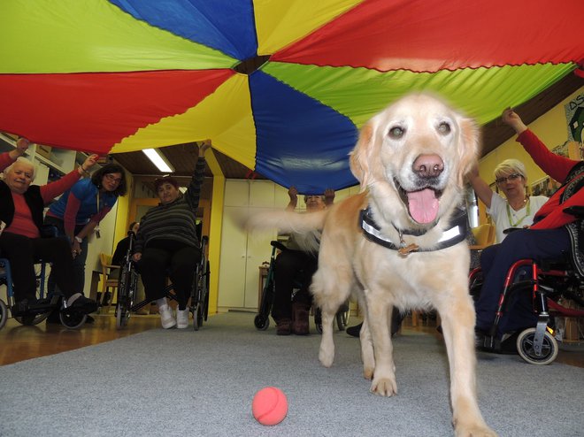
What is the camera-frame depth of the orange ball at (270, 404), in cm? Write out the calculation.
Opposite edges: (270, 386), (270, 426)
True size across the line of sight ≈ 11.2 cm
Size in pixels = 426 − 386 = 40 px
Focal length ≈ 410 px
Depth = focal length × true size ÷ size in pixels = 410 × 11.2 ÷ 40 = 114.8 cm
